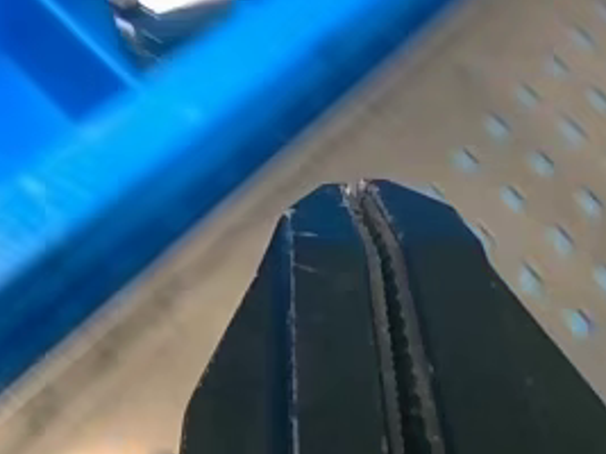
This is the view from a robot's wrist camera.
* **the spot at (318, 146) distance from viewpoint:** 226 mm.
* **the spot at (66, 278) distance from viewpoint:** 165 mm.
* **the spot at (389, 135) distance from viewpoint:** 234 mm.
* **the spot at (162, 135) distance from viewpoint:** 160 mm.
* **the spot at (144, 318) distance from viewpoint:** 196 mm.
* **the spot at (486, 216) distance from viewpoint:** 233 mm.
